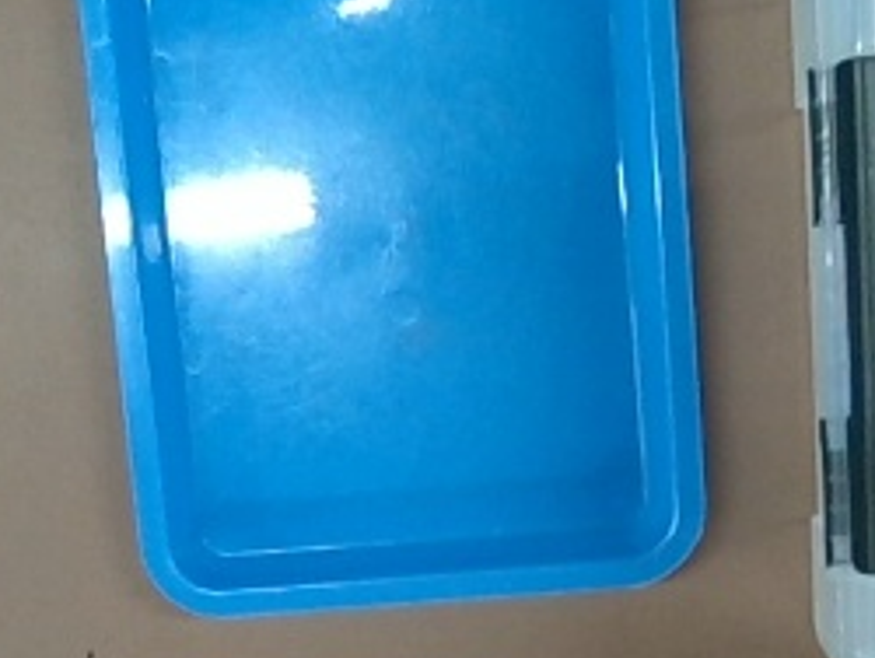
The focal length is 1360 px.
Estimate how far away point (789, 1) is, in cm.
61.9
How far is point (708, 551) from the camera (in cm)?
65.8
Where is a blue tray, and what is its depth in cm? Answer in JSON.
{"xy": [386, 78], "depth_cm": 63.2}
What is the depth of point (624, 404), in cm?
64.9
